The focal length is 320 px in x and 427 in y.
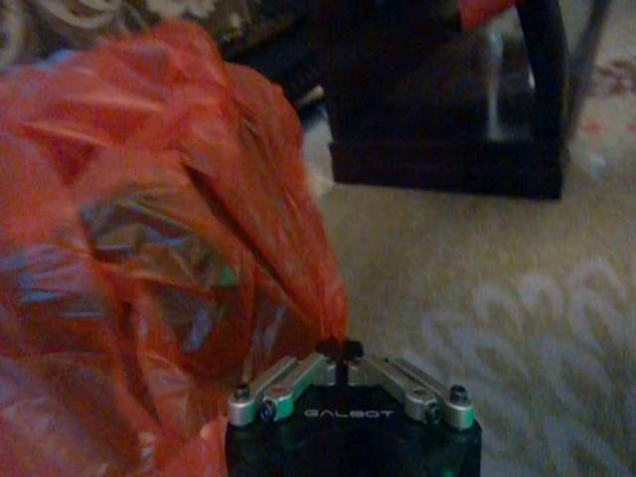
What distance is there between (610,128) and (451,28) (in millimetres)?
339

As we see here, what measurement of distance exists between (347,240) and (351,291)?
112 millimetres

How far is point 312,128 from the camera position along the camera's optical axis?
44.31 inches

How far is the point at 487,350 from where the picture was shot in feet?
1.151

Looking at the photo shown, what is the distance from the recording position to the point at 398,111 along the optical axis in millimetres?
619

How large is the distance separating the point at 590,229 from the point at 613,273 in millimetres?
74

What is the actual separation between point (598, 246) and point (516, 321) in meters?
0.147

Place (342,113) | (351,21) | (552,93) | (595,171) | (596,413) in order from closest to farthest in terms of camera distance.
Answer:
(596,413)
(552,93)
(595,171)
(351,21)
(342,113)

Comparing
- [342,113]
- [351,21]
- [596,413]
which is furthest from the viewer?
[342,113]

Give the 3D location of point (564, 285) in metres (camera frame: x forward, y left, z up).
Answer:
(0.379, -0.284, -0.039)

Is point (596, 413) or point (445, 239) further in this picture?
point (445, 239)

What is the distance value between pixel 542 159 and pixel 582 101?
320 mm

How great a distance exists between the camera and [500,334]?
35.9 cm

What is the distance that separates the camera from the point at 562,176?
0.484 m

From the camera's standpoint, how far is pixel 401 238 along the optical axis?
1.776ft

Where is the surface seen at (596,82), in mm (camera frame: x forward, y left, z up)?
(721, -612, 267)

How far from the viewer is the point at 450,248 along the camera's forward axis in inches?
19.13

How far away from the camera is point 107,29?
617 mm

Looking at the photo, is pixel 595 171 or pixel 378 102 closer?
pixel 595 171

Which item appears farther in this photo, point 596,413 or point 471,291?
point 471,291

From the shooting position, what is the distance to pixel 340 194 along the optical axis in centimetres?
72.4

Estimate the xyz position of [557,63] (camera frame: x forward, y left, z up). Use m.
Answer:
(0.446, -0.325, 0.186)

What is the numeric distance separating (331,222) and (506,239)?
308 mm
